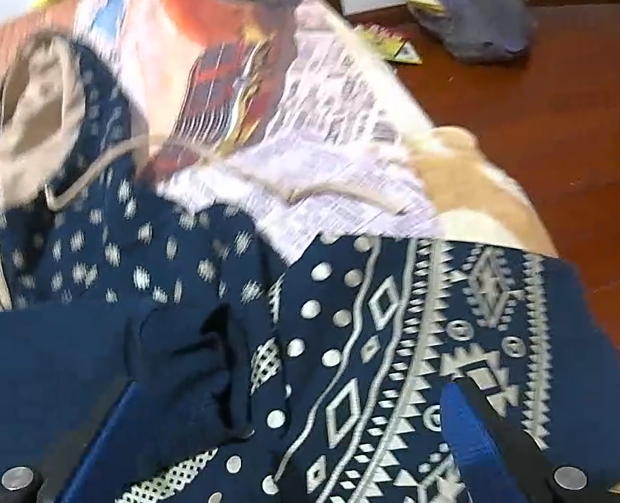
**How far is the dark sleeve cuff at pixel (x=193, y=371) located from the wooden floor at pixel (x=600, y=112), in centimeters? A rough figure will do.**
Approximately 127 cm

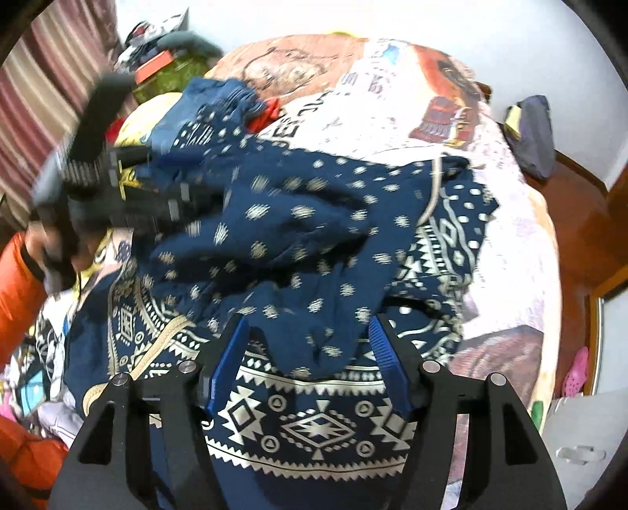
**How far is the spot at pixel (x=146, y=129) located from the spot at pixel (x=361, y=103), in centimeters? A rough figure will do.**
Approximately 51 cm

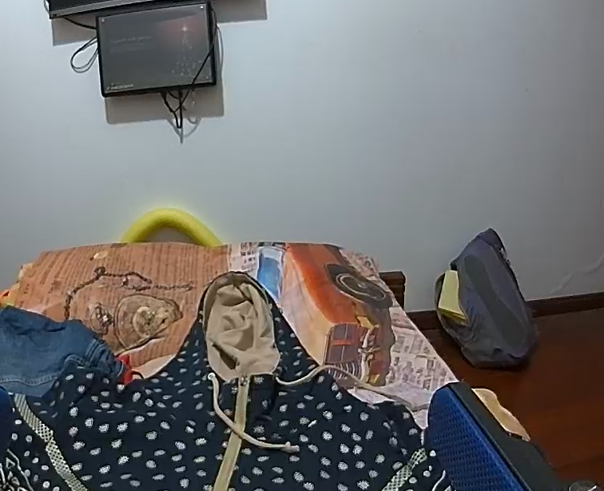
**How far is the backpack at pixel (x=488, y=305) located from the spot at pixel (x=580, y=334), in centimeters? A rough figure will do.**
Approximately 58 cm

